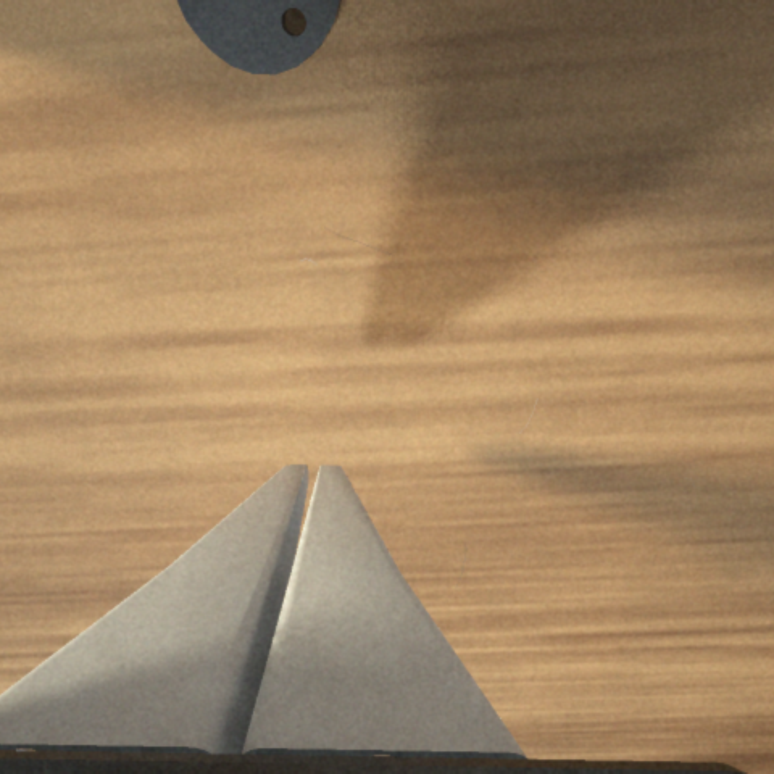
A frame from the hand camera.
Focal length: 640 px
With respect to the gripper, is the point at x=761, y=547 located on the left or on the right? right
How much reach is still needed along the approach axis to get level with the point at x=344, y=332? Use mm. 21 mm
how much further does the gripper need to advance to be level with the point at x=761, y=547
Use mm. 21 mm
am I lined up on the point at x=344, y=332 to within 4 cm yes
